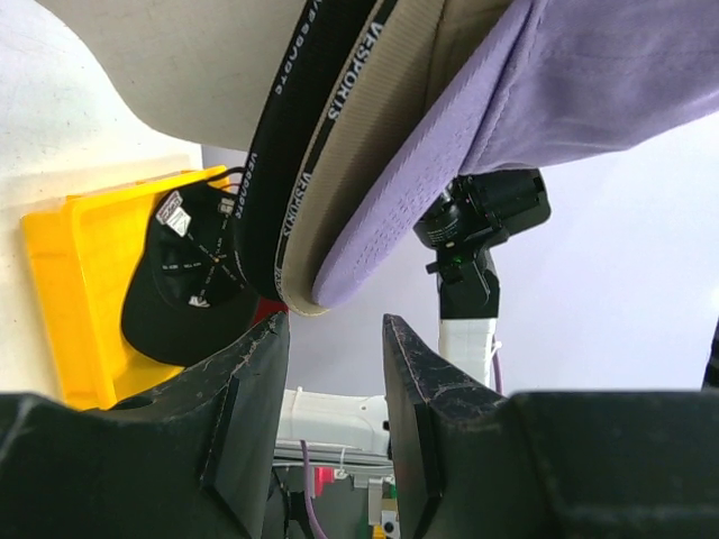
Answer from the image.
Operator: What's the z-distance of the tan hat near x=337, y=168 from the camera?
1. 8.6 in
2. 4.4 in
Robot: 2
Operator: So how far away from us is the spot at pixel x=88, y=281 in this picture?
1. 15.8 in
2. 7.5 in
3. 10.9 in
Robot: 1
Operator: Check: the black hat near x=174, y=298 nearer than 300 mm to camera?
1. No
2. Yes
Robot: 1
